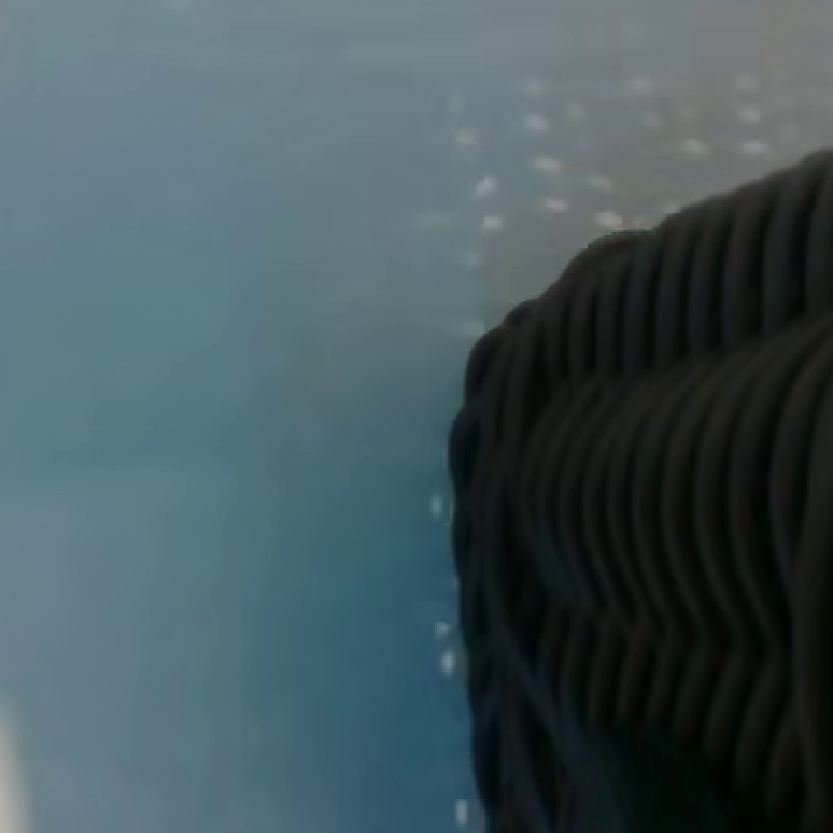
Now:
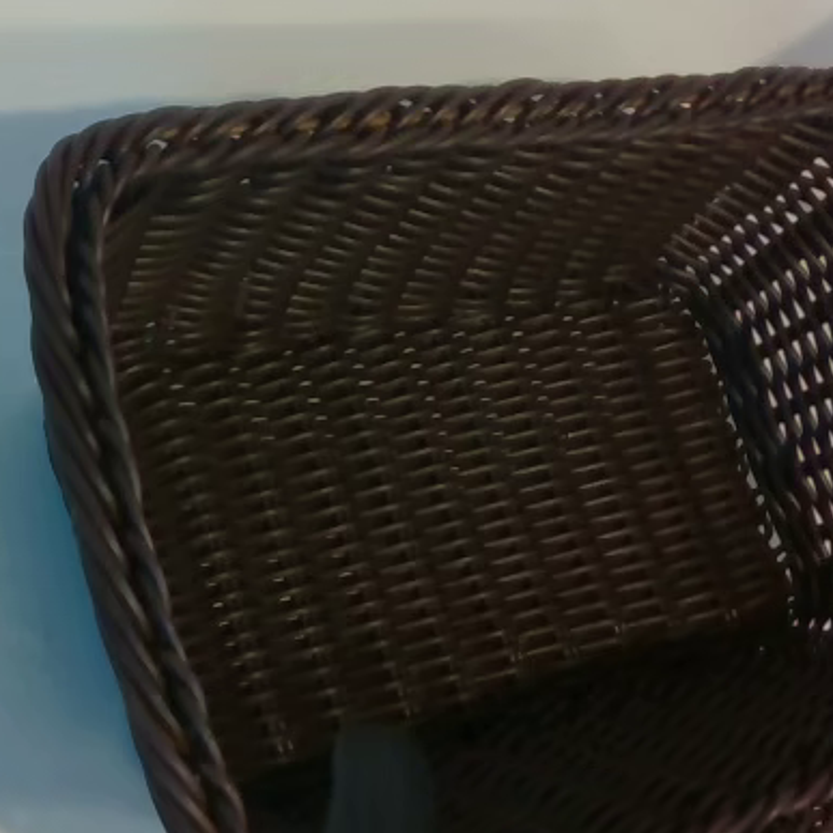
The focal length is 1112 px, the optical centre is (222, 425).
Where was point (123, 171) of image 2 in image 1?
moved
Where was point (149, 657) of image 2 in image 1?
moved
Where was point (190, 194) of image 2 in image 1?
moved
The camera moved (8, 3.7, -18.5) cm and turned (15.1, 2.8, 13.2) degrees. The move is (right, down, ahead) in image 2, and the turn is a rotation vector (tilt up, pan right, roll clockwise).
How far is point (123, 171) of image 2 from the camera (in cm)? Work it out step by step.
Same point in image 1: it moved, so can't triangulate
Depth ~ 9.9 cm
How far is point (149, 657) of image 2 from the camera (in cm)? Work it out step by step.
Same point in image 1: it moved, so can't triangulate
Depth ~ 9.8 cm
